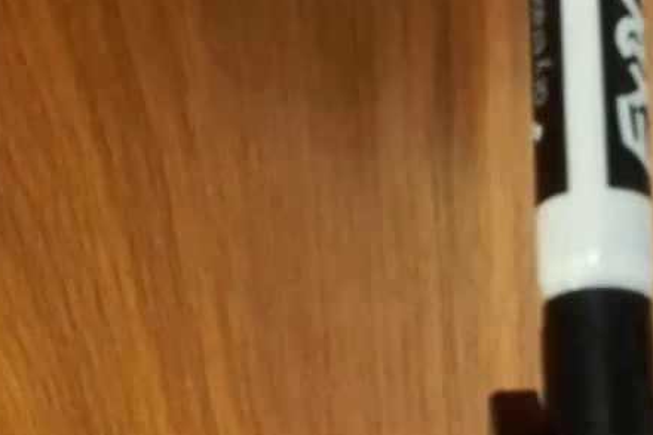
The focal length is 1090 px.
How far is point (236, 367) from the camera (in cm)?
25.9
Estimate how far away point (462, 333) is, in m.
0.253
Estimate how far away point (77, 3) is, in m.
0.217
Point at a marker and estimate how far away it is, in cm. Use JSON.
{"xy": [601, 266], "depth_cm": 15.5}
